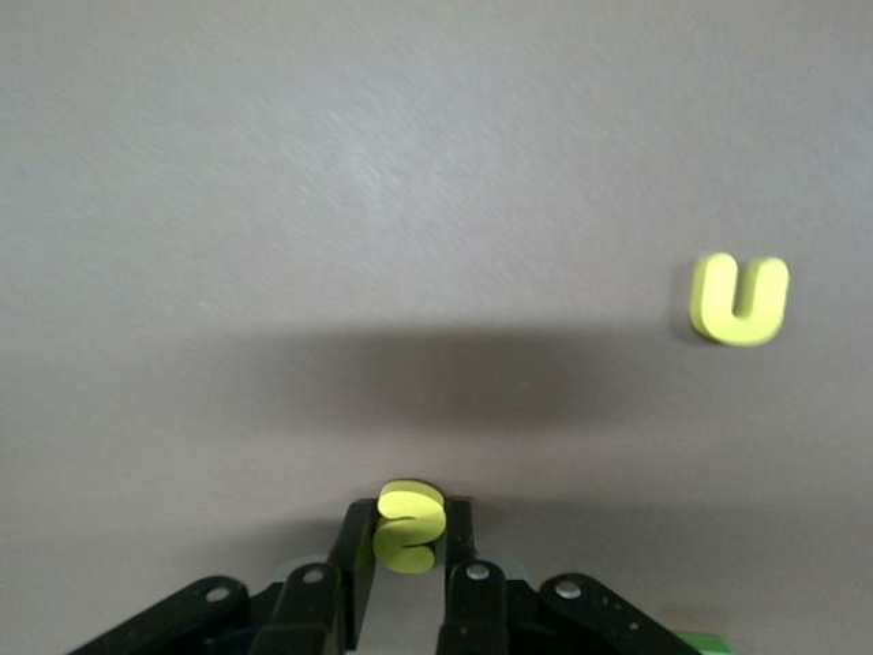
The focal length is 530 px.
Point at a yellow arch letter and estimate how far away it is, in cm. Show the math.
Position in the image: (738, 326)
Endpoints: (689, 295), (785, 304)
Size in the image = √((785 - 689)² + (304 - 295)²) = 96 px
Actual size ≈ 2.6 cm
Depth = focal length × actual size / size in the image = 530 × 2.6 / 96 = 14.4 cm
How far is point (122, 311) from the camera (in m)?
0.153
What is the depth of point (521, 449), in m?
0.157
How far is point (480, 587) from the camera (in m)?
0.113
